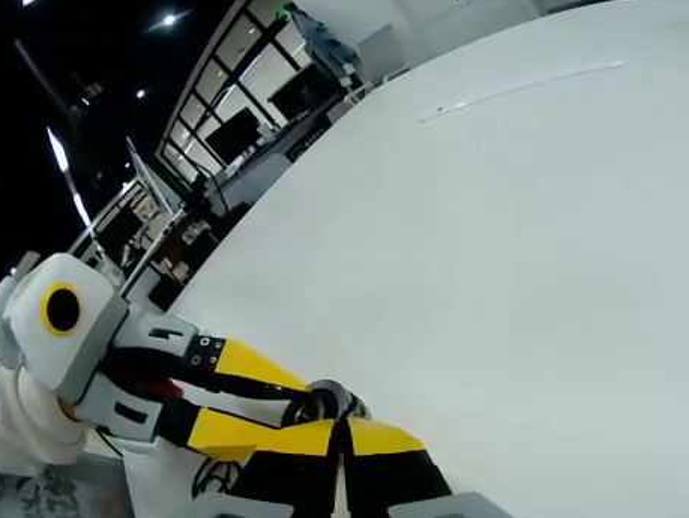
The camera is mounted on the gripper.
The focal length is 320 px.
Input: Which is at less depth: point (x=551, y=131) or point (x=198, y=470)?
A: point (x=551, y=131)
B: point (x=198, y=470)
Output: B
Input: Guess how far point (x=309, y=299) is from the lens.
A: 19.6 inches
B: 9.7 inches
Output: B
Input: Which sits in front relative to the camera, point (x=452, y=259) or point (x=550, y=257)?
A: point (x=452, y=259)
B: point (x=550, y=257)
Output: B
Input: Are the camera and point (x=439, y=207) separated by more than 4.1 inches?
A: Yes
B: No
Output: A
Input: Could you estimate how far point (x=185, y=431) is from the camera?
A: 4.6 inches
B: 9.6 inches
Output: A
